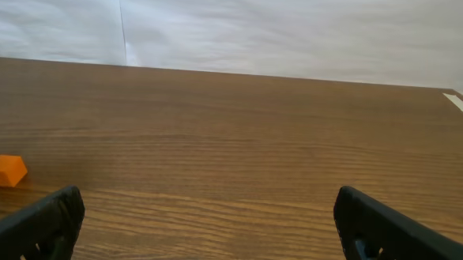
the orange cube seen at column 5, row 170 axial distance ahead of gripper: 158 millimeters
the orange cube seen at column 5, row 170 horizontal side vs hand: left
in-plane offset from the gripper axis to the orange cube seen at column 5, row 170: 240 millimeters to the left; 119 millimeters down
